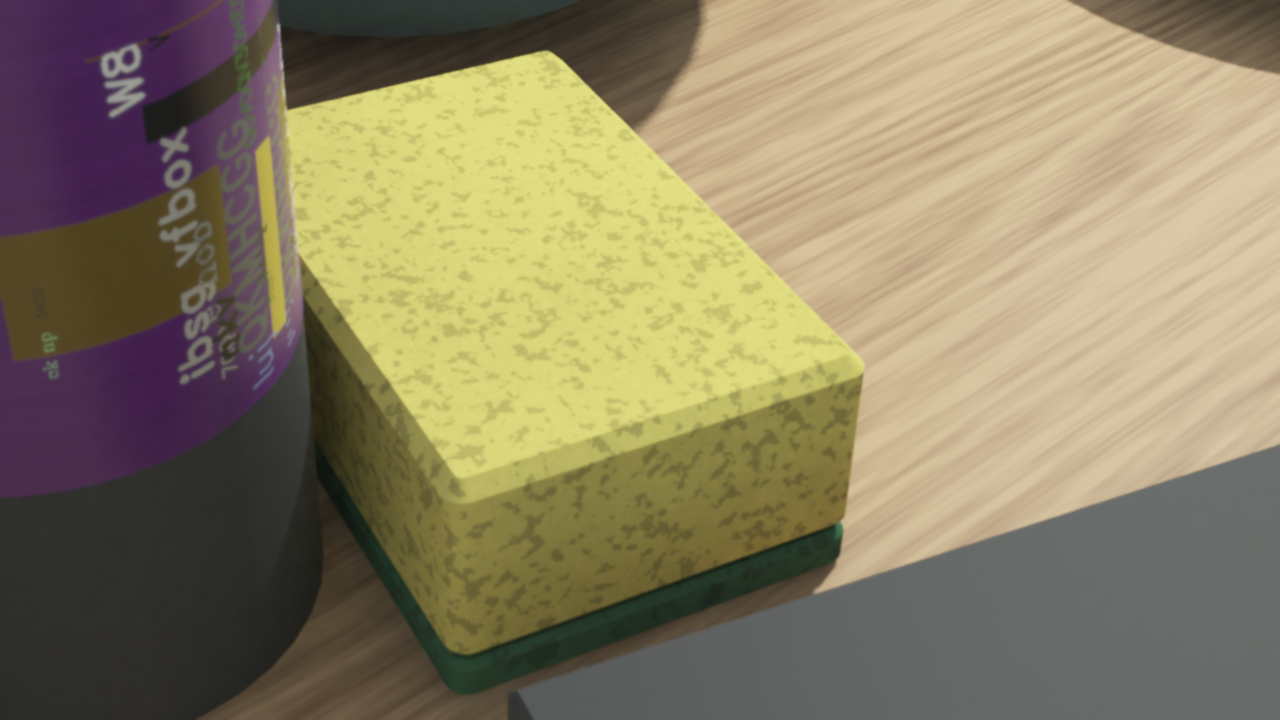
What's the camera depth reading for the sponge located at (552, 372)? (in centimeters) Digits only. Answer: 23.9
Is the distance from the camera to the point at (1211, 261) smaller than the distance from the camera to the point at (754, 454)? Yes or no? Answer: No
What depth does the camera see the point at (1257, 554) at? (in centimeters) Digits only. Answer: 23.1
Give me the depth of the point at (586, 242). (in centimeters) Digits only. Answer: 26.1
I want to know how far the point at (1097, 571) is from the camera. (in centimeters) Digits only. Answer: 22.7
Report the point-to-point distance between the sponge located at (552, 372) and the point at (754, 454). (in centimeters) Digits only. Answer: 2.6
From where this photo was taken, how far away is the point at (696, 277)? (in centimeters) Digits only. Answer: 25.5
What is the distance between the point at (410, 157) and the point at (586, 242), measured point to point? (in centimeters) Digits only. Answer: 3.1
